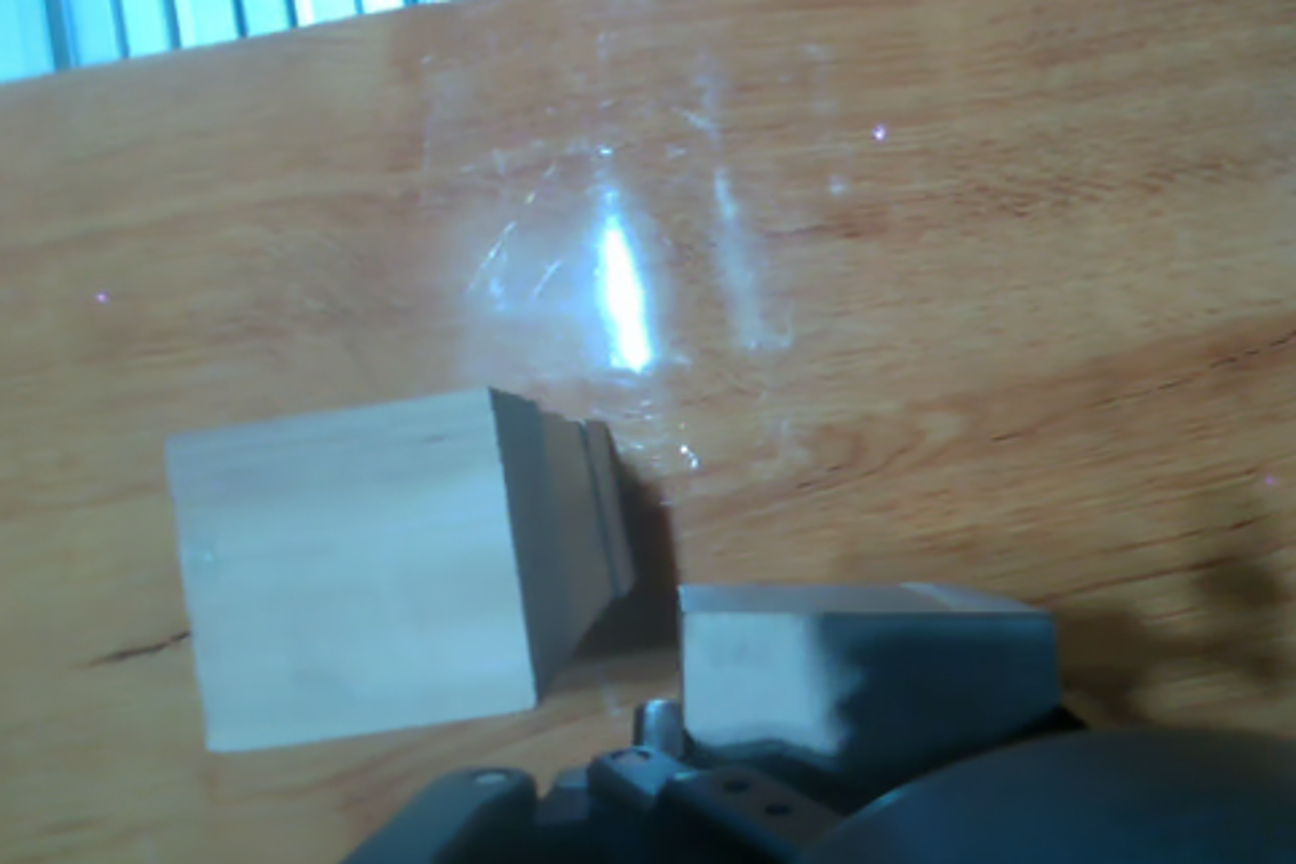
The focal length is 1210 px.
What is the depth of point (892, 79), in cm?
44.4
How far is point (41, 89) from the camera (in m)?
0.46
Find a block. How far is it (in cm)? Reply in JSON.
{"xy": [409, 562], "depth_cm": 21.6}
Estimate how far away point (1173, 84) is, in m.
0.44
